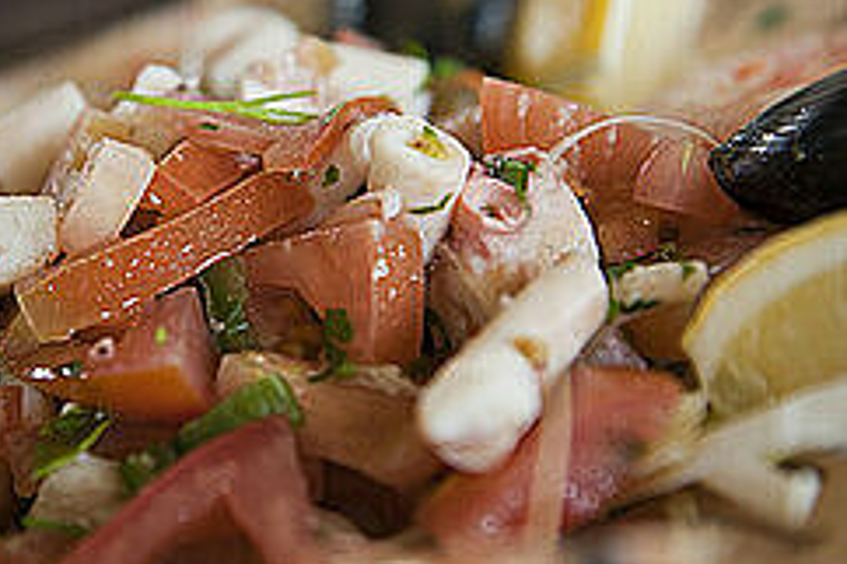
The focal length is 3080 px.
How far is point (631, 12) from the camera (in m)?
0.662
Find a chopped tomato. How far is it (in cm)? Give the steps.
Position in the image: (159, 257)
Edges: (26, 317), (309, 187)
Apparent size = √((309 − 26)² + (317 − 187)²) = 311 px
Actual size ≈ 5.3 cm
Depth = focal length × actual size ÷ apparent size = 3080 × 5.3 ÷ 311 = 52.5 cm
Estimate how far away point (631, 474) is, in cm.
48.5
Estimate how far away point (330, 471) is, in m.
0.500
